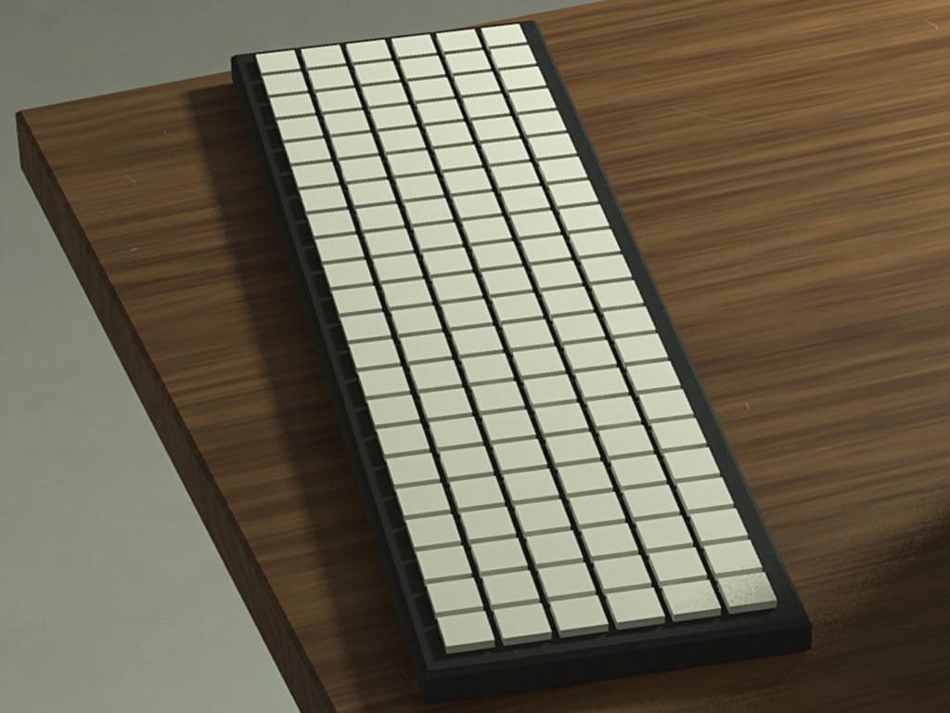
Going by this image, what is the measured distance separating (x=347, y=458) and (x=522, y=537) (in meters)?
0.10

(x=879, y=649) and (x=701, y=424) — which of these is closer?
(x=879, y=649)

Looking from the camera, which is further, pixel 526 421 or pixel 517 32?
pixel 517 32

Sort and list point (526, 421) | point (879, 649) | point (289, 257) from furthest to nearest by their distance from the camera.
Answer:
point (289, 257)
point (526, 421)
point (879, 649)

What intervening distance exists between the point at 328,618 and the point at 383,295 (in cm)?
18.3

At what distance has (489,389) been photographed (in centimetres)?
140.4

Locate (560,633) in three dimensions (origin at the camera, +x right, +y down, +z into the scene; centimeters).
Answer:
(2.8, 9.1, 128.3)

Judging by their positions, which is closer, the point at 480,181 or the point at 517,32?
the point at 480,181

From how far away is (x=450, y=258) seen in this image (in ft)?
4.86

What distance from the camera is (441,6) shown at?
334.8cm

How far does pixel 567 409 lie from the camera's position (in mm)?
1391

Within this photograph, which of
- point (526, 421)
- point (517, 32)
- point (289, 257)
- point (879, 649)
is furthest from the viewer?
point (517, 32)

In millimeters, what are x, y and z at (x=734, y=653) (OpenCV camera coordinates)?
(85, 97, 1289)

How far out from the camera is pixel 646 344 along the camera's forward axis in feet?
4.68

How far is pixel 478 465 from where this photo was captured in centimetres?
136.3

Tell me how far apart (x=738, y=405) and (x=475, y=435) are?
0.344 ft

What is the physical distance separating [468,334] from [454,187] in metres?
0.11

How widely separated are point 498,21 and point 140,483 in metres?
1.13

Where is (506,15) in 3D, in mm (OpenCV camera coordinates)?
(26, -290, 3332)

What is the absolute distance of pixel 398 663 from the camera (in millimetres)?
1297

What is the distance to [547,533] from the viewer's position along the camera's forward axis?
1331 mm

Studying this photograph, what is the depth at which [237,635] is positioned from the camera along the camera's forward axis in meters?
2.60

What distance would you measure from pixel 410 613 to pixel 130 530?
4.686 ft
